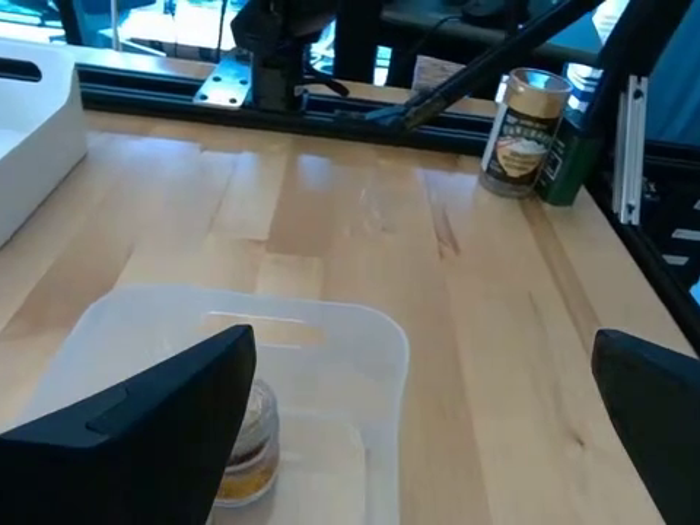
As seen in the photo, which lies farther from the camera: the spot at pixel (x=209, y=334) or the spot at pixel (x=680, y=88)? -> spot at pixel (x=680, y=88)
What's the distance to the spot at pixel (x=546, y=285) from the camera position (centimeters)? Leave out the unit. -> 37.6
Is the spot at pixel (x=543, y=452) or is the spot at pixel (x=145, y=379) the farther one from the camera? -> spot at pixel (x=543, y=452)
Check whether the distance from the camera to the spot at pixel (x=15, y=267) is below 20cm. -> No
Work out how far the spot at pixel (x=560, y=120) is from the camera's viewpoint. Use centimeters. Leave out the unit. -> 44.0
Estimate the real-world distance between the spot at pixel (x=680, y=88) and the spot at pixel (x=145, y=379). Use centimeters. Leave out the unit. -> 261.8
